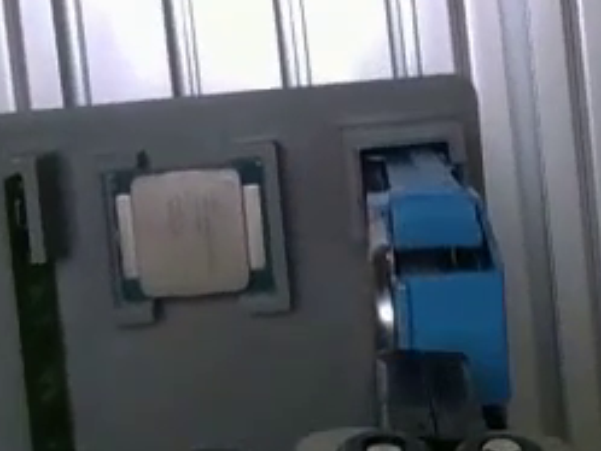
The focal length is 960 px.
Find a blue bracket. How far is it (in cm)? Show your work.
Pixel: (430, 232)
Edges: (392, 290), (500, 263)
Apparent span = sqrt((500 - 392)**2 + (290 - 263)**2) = 111 px
Real span ~ 2.2 cm
Distance from the camera = focal length * real span / apparent span = 960 * 2.2 / 111 = 19.0 cm
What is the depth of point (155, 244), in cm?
31.2
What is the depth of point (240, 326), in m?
0.324
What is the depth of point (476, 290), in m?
0.175
